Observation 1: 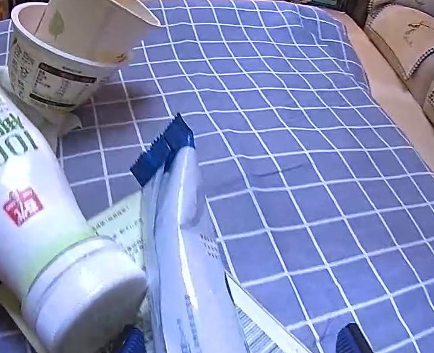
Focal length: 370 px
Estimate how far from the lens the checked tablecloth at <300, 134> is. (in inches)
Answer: 10.6 inches
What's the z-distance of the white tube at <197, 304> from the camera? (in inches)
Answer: 4.4 inches
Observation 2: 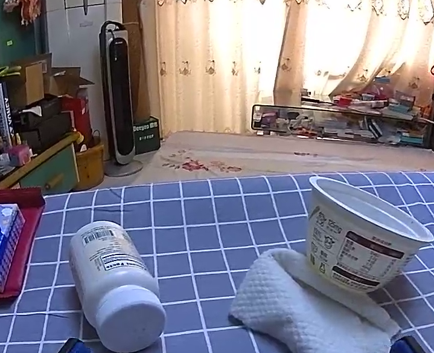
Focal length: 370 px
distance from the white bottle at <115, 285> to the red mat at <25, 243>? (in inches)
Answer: 5.2 inches
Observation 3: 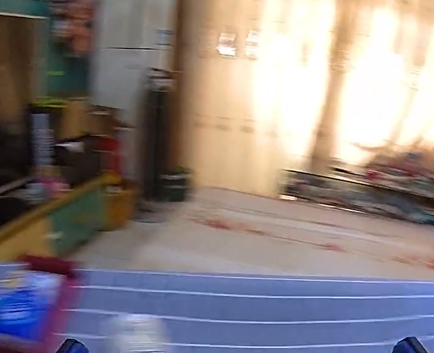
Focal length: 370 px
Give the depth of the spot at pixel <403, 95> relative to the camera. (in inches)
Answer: 95.7 inches
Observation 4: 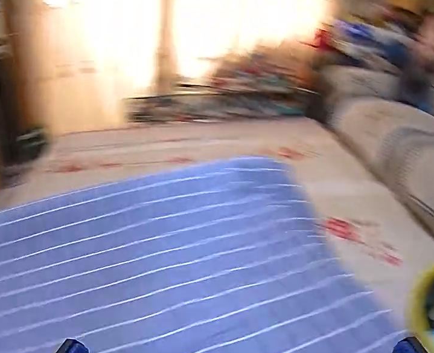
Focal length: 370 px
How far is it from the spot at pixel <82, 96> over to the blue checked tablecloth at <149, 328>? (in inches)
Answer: 104.8 inches
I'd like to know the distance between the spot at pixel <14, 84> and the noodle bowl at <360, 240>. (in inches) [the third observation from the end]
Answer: 73.9 inches
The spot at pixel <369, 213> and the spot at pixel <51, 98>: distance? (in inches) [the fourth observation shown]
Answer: 92.3 inches
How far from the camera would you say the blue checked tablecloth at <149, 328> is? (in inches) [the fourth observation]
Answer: 11.1 inches
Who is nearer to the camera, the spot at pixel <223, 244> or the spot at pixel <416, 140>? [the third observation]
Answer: the spot at pixel <223, 244>
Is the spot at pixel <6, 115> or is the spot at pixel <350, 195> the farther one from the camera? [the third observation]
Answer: the spot at pixel <350, 195>
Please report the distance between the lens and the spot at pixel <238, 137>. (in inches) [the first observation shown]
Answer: 10.1 inches
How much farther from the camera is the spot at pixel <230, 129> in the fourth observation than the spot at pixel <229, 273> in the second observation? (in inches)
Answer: 81.2 inches
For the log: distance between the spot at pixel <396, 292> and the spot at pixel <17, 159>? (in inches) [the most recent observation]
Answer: 90.9 inches
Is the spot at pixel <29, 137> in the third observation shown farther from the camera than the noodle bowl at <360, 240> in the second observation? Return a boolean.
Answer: true
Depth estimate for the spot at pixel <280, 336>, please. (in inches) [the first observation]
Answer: 5.1 inches
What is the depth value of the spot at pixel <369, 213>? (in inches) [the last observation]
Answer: 55.3 inches
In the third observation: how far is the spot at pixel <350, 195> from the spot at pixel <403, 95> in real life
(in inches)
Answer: 34.0 inches
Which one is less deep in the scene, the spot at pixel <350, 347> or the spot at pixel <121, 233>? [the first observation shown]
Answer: the spot at pixel <350, 347>
